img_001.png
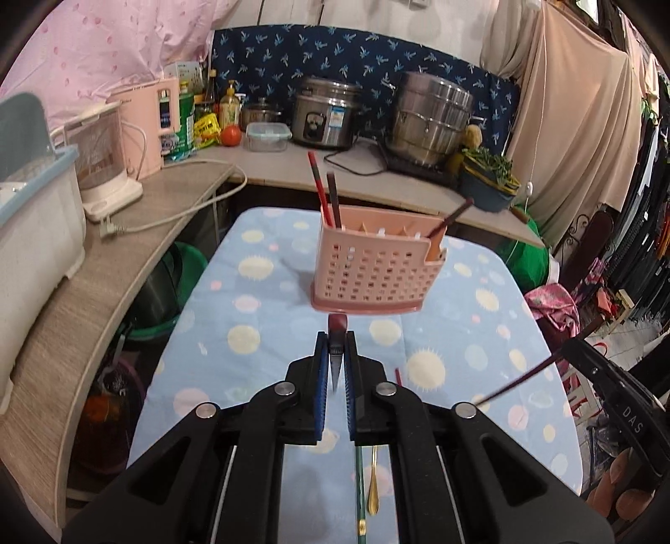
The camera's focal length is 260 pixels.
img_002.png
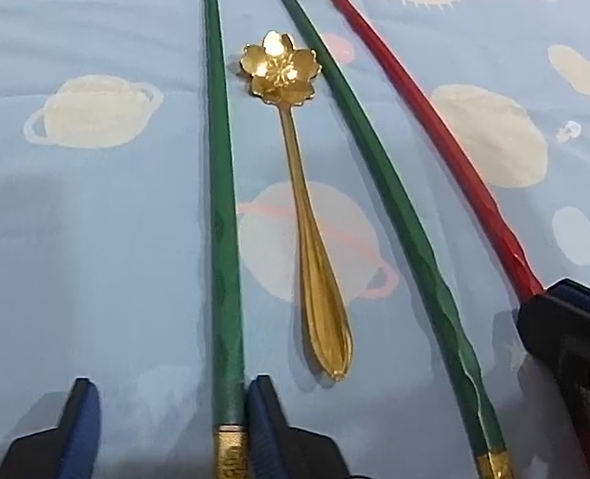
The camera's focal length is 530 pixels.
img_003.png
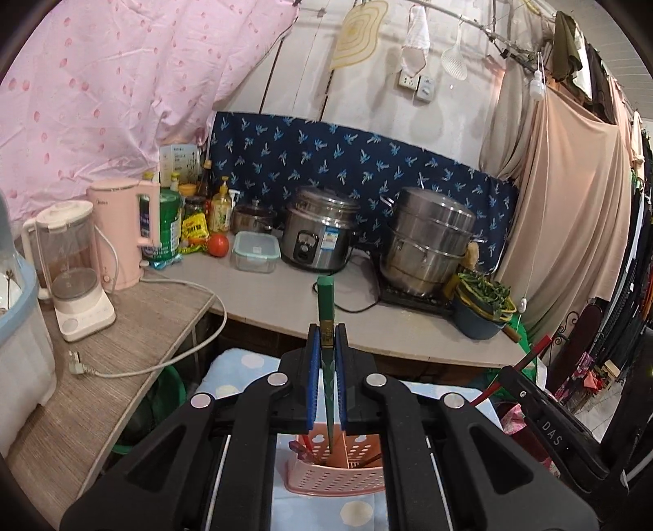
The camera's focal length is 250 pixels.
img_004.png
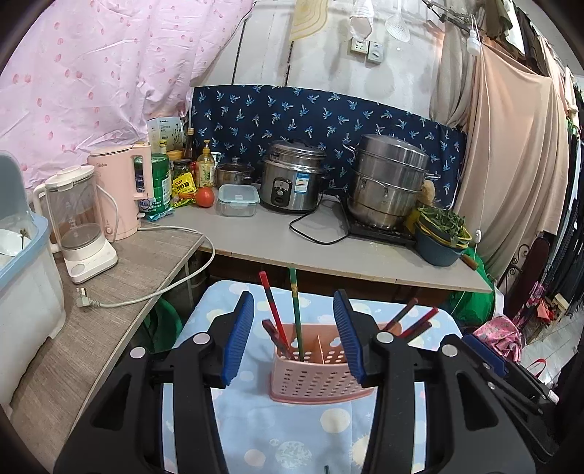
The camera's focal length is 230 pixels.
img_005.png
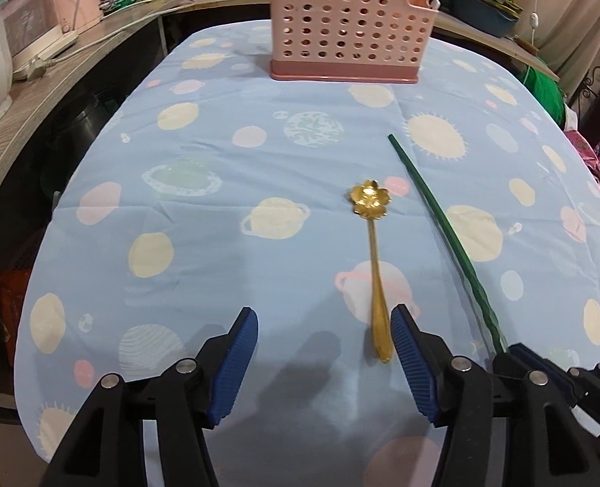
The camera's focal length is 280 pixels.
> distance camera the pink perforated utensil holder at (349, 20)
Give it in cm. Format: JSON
{"result_cm": 21.7}
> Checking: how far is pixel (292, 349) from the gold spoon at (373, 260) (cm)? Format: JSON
{"result_cm": 7.4}
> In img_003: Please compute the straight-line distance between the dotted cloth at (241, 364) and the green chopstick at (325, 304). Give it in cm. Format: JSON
{"result_cm": 46.6}
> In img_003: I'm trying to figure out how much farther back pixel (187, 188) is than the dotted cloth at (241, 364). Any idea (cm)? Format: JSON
{"result_cm": 36.2}
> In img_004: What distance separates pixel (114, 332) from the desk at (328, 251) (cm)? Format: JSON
{"result_cm": 59.6}
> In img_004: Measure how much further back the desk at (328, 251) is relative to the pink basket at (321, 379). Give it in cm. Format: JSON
{"result_cm": 42.5}
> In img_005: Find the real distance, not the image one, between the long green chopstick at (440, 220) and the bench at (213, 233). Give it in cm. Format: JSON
{"result_cm": 16.0}
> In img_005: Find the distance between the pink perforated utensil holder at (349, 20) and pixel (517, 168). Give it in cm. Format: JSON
{"result_cm": 23.7}
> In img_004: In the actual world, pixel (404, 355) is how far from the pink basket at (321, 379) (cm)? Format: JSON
{"result_cm": 24.2}
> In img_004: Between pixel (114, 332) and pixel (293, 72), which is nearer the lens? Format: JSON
{"result": "pixel (114, 332)"}
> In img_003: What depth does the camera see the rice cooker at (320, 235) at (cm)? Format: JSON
{"result_cm": 79.8}
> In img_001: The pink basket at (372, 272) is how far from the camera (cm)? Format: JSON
{"result_cm": 34.2}
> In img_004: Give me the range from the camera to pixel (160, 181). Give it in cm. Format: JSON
{"result_cm": 61.9}
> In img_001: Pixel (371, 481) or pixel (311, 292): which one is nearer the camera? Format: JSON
{"result": "pixel (371, 481)"}
